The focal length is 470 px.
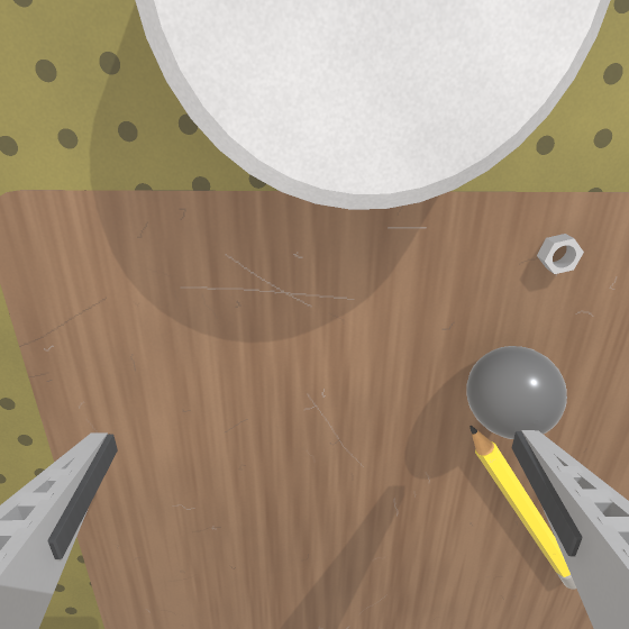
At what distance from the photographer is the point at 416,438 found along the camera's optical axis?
16.8 cm

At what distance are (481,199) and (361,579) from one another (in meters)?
0.162

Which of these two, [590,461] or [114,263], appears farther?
[590,461]

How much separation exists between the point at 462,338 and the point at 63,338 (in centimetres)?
12.3

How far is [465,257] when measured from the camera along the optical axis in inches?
5.46

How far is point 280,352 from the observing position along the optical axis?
0.150 m

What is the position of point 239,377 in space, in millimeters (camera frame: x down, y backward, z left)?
(21, -154, 24)

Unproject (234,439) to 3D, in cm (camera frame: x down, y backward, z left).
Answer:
(4.3, -16.5, 2.8)

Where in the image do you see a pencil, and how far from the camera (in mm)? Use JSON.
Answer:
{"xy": [521, 503], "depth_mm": 175}

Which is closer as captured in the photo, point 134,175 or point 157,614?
point 134,175

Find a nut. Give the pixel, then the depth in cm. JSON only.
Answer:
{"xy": [566, 260], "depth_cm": 13.8}

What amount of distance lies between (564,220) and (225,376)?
0.112 meters

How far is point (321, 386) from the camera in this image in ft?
0.514

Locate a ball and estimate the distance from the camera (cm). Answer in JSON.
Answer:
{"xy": [516, 391], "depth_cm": 13.1}

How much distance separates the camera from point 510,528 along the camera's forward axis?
0.191 meters

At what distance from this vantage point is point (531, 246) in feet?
0.453

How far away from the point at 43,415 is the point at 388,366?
0.376 feet

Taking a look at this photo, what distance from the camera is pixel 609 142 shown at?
0.126 m

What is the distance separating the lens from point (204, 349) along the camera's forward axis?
0.148 meters

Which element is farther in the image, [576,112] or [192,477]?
[192,477]
